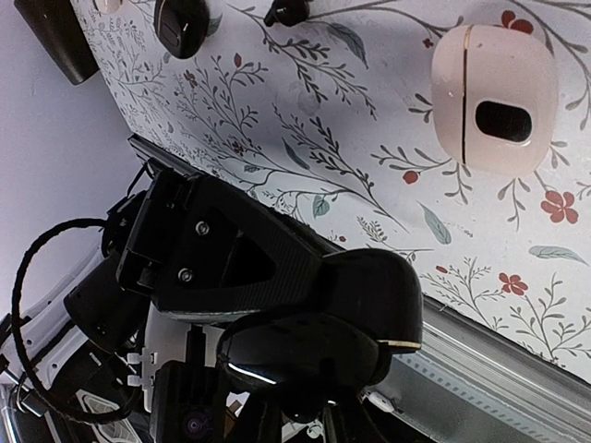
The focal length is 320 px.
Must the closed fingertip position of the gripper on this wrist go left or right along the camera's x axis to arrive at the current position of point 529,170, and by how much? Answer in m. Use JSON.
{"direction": "right", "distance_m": 0.080}

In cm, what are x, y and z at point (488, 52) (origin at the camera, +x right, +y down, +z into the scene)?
(5.6, -4.9, 7.1)

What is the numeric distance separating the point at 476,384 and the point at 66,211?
77.2 cm

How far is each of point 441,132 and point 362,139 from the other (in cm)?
6.4

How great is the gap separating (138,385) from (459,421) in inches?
17.30

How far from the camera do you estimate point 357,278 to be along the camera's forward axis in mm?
85

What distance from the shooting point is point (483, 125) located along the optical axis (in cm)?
8.6

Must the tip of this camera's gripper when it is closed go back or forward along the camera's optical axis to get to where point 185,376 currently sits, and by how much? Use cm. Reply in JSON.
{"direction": "forward", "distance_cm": 4.1}

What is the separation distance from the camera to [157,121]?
38.6 centimetres

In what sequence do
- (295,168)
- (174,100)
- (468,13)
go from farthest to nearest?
(174,100), (295,168), (468,13)

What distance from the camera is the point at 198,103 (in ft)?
0.88

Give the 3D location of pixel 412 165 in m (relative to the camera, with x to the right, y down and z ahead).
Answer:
(0.058, -0.027, 0.151)

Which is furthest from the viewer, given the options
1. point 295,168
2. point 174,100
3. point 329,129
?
point 174,100

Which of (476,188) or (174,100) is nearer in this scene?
(476,188)

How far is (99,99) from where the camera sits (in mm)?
521

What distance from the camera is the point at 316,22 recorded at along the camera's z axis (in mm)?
130

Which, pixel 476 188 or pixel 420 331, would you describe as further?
pixel 476 188

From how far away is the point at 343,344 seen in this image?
0.07m

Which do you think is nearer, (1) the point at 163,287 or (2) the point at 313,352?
(2) the point at 313,352

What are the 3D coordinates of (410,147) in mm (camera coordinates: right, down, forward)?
(55, -35, 144)

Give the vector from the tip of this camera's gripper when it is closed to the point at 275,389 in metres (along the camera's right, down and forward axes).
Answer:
(-0.007, -0.008, -0.020)

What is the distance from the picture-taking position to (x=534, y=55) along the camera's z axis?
0.06 metres

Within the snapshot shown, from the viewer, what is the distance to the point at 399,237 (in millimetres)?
197

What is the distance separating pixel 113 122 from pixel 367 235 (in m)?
0.60

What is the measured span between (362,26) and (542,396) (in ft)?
0.98

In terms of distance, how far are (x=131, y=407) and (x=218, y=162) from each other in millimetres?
253

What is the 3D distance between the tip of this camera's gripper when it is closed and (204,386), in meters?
0.07
